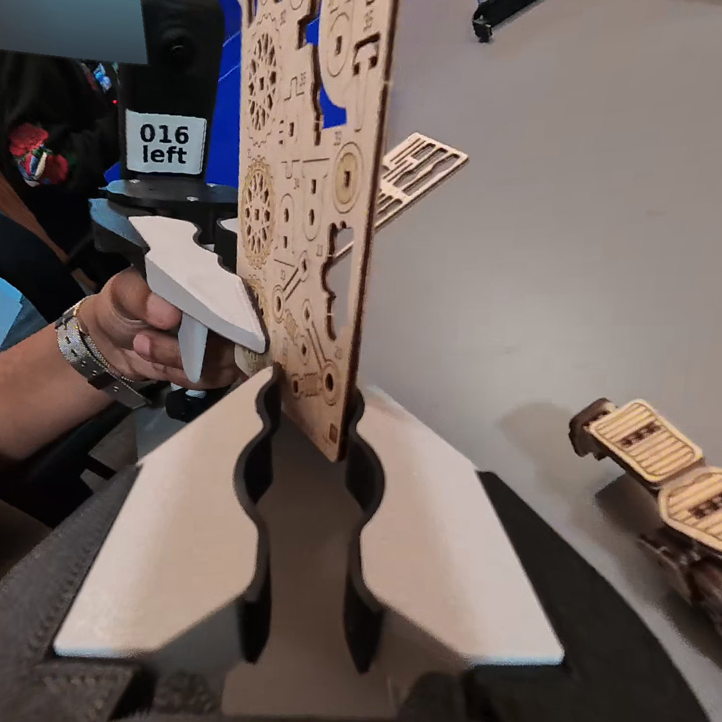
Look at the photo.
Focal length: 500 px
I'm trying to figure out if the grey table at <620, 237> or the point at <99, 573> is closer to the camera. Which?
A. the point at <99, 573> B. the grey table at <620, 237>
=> A.
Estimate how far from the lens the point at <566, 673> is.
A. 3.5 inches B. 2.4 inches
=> B.
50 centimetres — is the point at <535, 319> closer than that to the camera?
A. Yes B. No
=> A.
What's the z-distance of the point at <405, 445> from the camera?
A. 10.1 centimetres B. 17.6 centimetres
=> A.
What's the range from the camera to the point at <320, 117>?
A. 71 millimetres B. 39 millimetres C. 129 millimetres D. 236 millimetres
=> C.
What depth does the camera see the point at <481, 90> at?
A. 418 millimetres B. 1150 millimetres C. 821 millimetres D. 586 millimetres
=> A.
